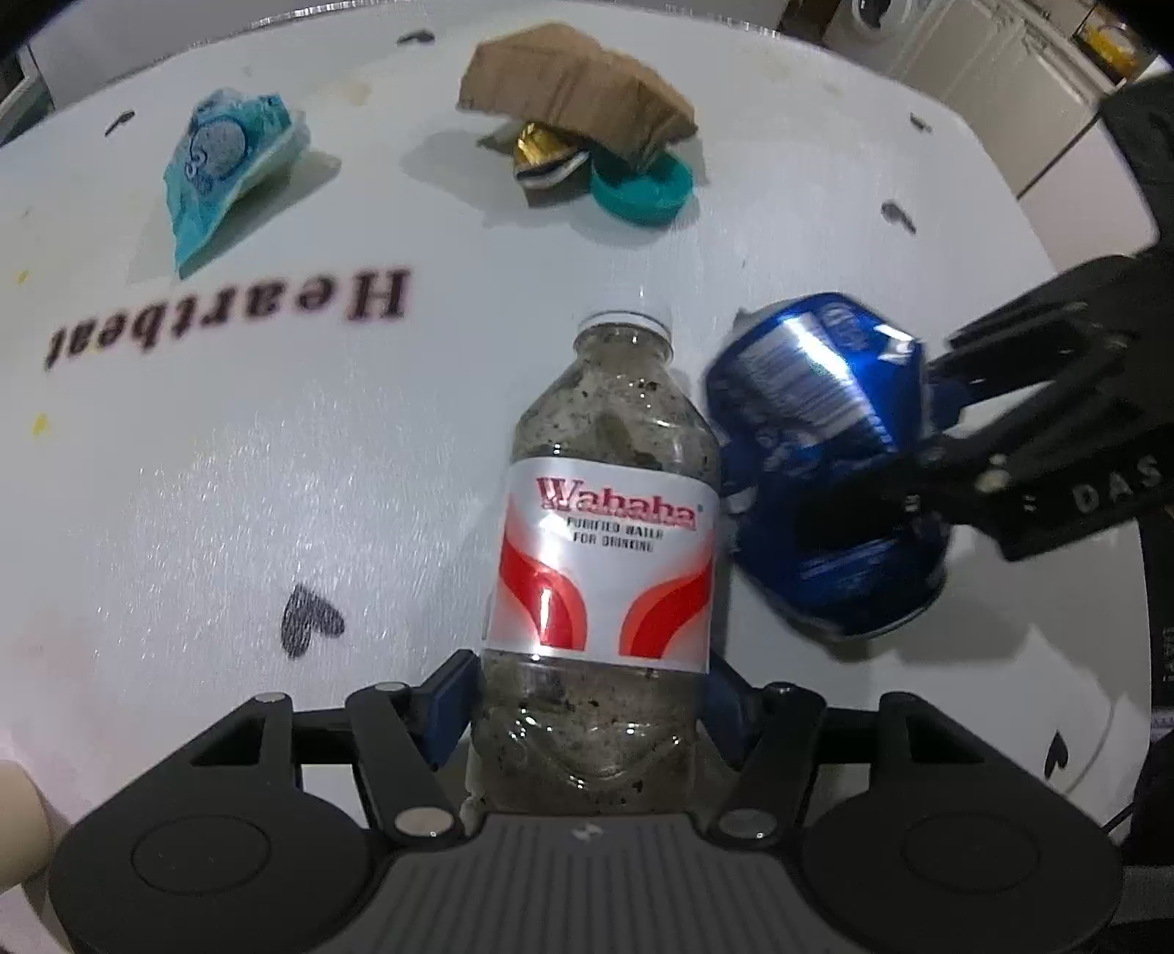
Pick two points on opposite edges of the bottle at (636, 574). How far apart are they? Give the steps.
Physical span ≈ 5.2 cm
Opposite edges: (500, 558), (712, 584)
Apparent span = sqrt((712 - 500)^2 + (584 - 558)^2) = 214 px
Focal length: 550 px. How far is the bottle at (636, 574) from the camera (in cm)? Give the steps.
Distance = focal length * physical span / apparent span = 550 * 5.2 / 214 = 13.4 cm
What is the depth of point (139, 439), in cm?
17.6
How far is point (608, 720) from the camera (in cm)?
11.5
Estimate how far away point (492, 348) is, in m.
0.207
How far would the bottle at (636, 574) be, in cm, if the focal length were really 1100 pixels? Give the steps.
Distance = focal length * physical span / apparent span = 1100 * 5.2 / 214 = 26.7 cm
